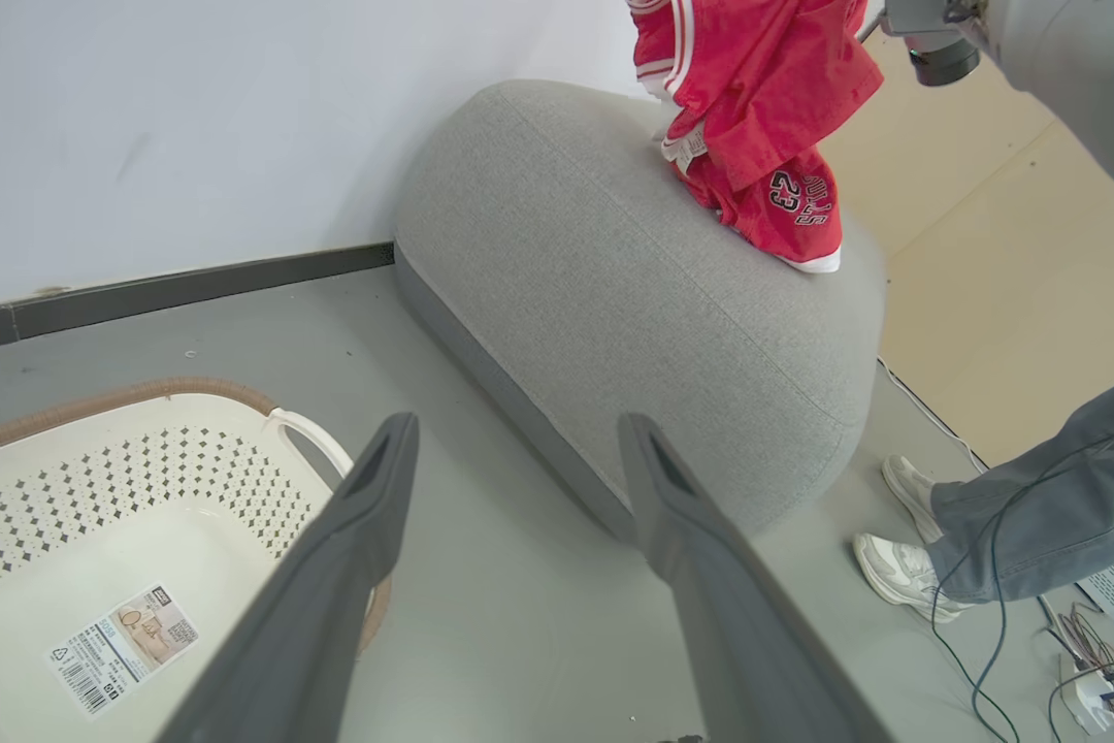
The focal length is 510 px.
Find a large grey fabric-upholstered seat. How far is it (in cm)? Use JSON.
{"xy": [611, 310], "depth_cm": 47.7}
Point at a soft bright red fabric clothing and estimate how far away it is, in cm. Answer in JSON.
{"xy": [766, 92], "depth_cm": 41.0}
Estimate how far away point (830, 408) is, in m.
0.436
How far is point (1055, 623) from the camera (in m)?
1.179
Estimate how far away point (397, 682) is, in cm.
42.7
